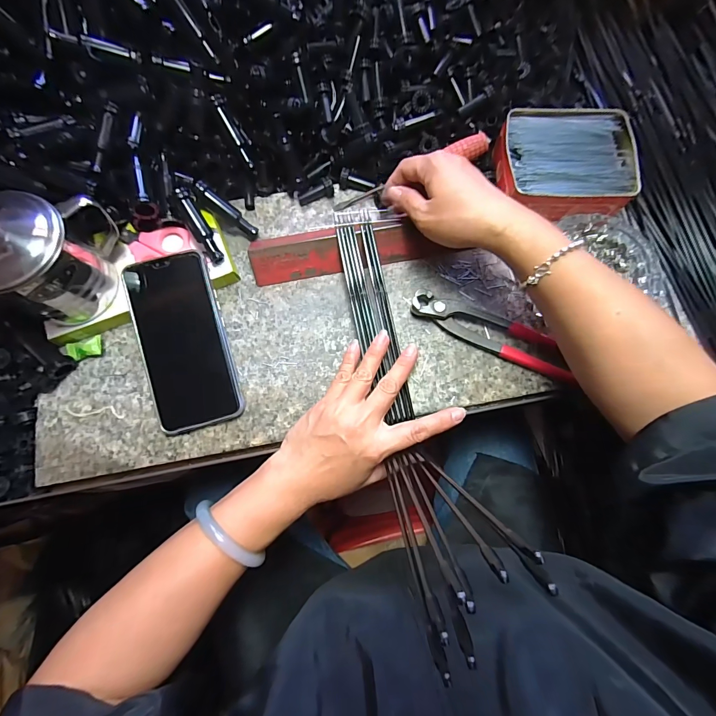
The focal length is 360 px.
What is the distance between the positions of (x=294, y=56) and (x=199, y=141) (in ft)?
0.395

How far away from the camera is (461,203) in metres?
0.277

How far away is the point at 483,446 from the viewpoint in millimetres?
472

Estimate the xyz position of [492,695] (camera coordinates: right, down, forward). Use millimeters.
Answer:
(78, 197, 207)

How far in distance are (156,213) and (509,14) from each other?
40.4 cm

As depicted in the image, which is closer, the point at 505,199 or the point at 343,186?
the point at 505,199

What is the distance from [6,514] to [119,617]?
64.5cm

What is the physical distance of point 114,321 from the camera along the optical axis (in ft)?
1.172

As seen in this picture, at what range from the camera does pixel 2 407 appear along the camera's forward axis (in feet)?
1.100

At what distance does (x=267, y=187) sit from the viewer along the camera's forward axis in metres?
0.384

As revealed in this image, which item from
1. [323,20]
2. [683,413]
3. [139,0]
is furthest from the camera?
[323,20]

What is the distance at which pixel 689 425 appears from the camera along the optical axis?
218 millimetres

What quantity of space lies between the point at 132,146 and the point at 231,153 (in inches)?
3.33

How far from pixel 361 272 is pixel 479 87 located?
228 millimetres

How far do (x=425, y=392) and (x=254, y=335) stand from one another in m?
0.173

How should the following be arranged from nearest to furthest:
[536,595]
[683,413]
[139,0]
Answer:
[683,413] < [536,595] < [139,0]

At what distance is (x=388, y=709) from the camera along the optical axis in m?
0.207

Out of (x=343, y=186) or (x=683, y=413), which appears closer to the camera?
(x=683, y=413)

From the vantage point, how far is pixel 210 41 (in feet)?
1.093

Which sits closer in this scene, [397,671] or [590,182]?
[397,671]

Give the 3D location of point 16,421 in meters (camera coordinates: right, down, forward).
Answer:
(-0.313, 0.058, 0.334)

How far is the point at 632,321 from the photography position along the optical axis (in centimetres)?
23.4

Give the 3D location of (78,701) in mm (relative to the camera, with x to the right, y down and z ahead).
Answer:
(-172, 212, 223)
